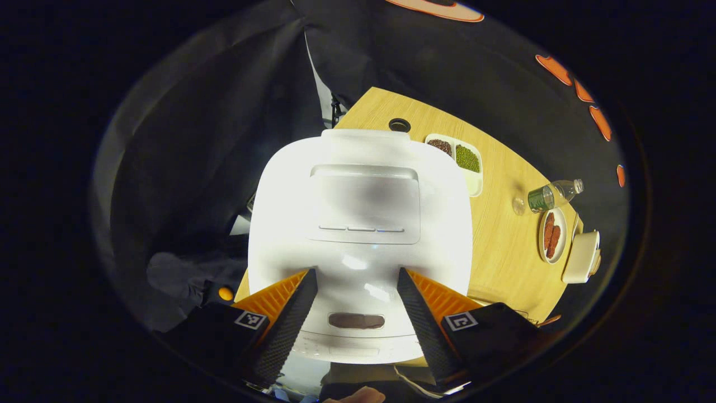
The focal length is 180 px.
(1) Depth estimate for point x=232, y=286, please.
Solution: I'd estimate 20.8 in.
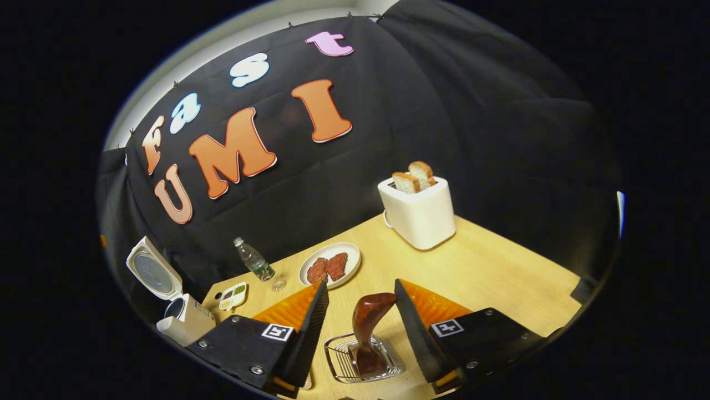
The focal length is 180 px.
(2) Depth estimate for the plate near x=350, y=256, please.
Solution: I'd estimate 19.5 in.
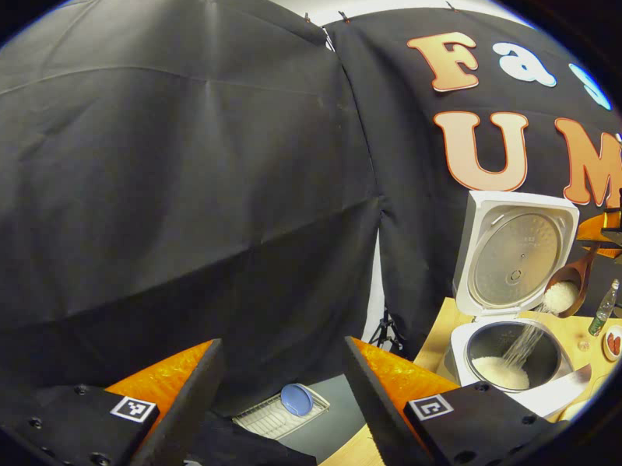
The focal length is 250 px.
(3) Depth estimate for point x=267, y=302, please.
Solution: I'd estimate 22.5 in.
